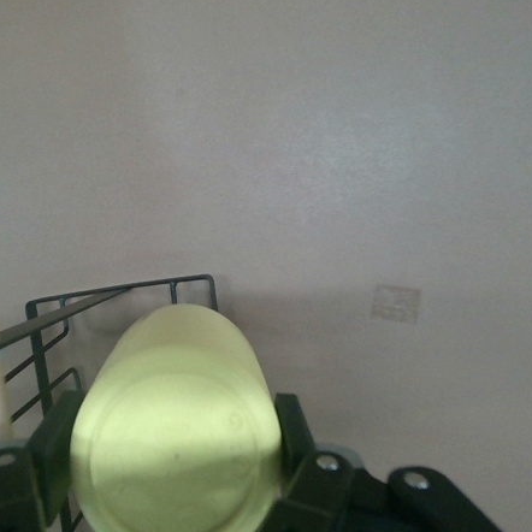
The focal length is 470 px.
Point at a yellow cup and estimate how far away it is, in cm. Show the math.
Position in the image: (173, 418)
Opposite edges: (77, 417), (277, 417)
Size in the image = 277 - 77 = 200 px
Physical size ~ 5.4 cm
Depth = focal length * physical size / size in the image = 470 * 5.4 / 200 = 12.7 cm
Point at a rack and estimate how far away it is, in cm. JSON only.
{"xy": [82, 306], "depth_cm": 31.1}
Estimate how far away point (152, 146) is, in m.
0.319
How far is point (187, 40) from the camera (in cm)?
31.5
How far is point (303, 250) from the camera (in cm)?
31.0
